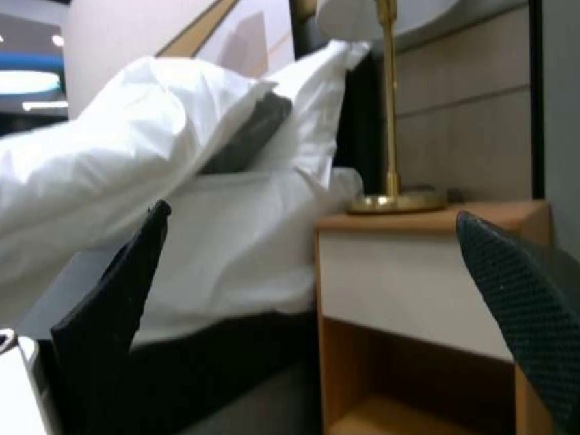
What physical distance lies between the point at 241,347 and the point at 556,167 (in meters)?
0.715

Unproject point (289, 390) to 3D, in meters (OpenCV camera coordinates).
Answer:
(-0.001, 0.309, 0.783)

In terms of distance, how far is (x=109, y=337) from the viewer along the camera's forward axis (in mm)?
88

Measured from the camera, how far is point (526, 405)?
19.59 inches

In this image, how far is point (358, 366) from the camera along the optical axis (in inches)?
33.68

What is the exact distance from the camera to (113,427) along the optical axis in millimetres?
515

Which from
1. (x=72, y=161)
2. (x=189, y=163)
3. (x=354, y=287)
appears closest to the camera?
(x=72, y=161)

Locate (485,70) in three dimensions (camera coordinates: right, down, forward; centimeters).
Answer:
(44.8, -25.3, 76.5)

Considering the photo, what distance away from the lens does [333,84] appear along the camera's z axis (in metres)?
0.906

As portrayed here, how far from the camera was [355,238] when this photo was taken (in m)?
0.672

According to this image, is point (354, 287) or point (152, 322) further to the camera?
point (354, 287)

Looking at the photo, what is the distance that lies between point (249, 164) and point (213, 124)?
219mm

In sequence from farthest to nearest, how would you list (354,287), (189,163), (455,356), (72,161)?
(455,356) > (354,287) > (189,163) > (72,161)

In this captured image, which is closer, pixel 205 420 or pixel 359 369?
pixel 205 420

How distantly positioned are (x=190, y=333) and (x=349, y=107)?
63.6 cm

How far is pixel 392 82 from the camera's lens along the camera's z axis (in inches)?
29.88

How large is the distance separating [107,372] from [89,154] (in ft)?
1.475

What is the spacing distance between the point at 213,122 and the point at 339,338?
475 millimetres

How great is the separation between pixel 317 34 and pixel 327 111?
0.903ft

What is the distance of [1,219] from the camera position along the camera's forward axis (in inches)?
14.92

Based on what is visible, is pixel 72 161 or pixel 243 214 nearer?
pixel 72 161

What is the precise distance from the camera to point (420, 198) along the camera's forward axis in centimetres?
66.7

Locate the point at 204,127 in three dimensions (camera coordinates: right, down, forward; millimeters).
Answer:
(-157, -124, 612)
